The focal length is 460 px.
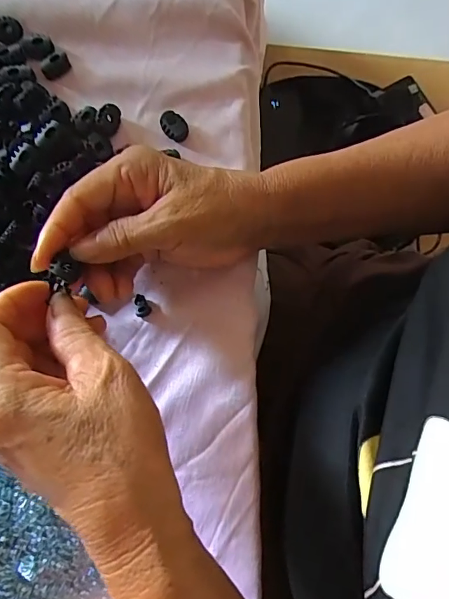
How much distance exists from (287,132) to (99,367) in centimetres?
45.4

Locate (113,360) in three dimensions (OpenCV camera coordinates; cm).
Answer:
(-5.1, 2.8, 21.1)

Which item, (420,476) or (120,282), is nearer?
(420,476)

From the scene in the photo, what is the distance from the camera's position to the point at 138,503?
18.7 cm

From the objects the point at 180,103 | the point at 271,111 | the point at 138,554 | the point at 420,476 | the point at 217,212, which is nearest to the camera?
the point at 138,554

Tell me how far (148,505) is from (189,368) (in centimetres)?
12.4

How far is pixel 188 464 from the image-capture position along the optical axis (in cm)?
29.7

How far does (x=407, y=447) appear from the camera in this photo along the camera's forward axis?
0.727ft

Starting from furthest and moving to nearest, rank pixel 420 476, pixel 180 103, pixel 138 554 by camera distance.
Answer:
1. pixel 180 103
2. pixel 420 476
3. pixel 138 554

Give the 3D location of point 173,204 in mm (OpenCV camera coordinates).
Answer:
(-28, -53, 255)

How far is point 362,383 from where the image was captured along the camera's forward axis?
0.266 meters

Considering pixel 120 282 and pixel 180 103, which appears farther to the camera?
pixel 180 103

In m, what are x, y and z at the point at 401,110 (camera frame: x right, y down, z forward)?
(0.211, -0.225, 0.549)

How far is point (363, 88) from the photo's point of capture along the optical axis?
591 mm

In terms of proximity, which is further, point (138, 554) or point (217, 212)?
point (217, 212)

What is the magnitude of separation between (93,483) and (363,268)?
1.035 feet

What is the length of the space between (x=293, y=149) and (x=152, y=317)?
36.1 cm

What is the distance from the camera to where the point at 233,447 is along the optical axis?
30.0cm

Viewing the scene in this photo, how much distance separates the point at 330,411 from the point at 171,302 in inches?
4.92

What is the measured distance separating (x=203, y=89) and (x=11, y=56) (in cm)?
13.8

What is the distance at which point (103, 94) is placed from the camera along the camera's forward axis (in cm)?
34.1

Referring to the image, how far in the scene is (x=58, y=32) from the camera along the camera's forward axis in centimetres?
34.7

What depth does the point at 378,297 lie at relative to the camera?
0.405m
